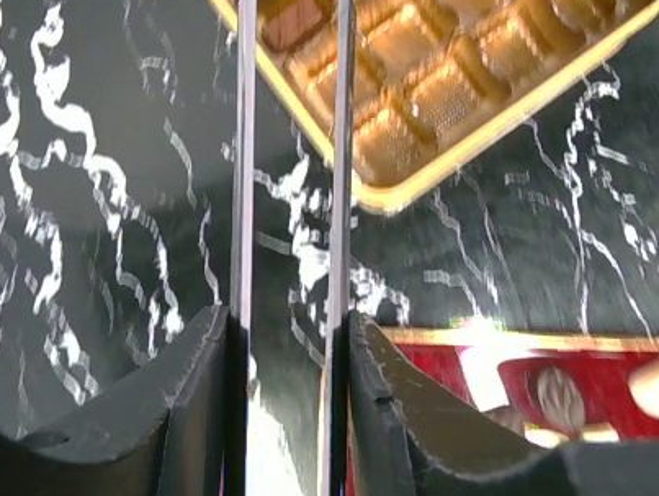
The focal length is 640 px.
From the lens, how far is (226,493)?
12.8 cm

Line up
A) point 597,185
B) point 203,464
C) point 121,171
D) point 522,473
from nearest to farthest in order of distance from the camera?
1. point 522,473
2. point 203,464
3. point 597,185
4. point 121,171

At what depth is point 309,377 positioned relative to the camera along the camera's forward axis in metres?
0.363

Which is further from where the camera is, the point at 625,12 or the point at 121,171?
the point at 121,171

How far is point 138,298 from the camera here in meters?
0.374

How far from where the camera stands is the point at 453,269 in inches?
14.15

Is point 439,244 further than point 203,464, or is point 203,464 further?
point 439,244

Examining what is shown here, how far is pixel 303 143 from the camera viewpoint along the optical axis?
14.53 inches

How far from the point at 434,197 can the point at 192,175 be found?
0.141m

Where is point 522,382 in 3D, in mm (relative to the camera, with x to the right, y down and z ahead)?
(104, 72, 348)

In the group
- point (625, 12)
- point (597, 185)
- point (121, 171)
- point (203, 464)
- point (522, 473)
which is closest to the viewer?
point (522, 473)

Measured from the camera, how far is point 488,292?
1.172 feet

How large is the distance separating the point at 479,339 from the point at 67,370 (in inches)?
9.52

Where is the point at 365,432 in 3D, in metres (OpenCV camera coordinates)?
(0.006, 0.032, 0.111)

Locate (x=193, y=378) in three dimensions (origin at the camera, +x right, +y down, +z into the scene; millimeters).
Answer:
(-22, 21, 100)

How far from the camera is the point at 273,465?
0.363 meters

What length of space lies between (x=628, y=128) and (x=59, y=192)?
331 mm

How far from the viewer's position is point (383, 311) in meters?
0.362

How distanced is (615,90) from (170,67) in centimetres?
25.4

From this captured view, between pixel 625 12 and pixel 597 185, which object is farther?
pixel 597 185

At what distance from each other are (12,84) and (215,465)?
0.350m

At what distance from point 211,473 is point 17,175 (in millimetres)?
328

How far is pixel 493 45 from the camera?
355mm
